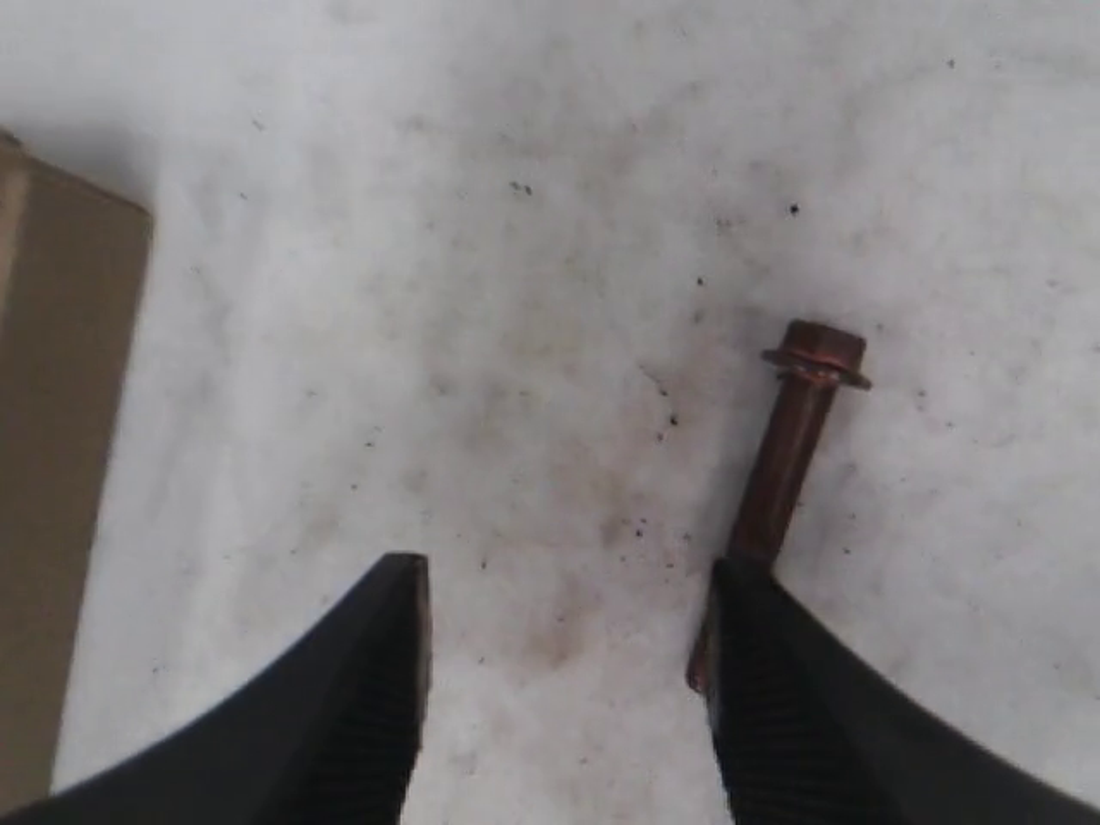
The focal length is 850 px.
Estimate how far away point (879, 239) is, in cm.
17.0
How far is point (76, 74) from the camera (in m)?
0.222
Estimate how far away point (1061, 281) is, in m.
0.162
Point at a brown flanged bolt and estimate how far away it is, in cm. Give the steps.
Location: (818, 360)
Opposite edges: (785, 536), (825, 327)
Apparent size = sqrt((825 - 785)^2 + (536 - 327)^2) = 213 px
Actual size ≈ 4.1 cm
Depth = focal length * actual size / apparent size = 850 * 4.1 / 213 = 16.4 cm
